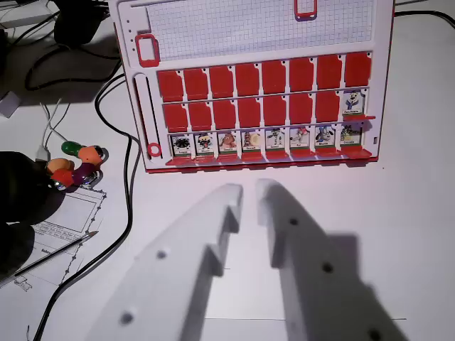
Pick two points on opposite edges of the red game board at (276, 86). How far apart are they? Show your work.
True size: about 30.2 cm
Edges: (129, 86), (385, 86)
Apparent size = 385 - 129 = 256 px
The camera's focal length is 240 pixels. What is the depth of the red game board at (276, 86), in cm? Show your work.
Depth = focal length * true size / apparent size = 240 * 30.2 / 256 = 28.3 cm
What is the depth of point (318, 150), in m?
0.31
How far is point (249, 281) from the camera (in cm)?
27.5
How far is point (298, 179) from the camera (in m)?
0.32
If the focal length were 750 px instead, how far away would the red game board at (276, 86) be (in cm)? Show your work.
Depth = focal length * true size / apparent size = 750 * 30.2 / 256 = 88.5 cm
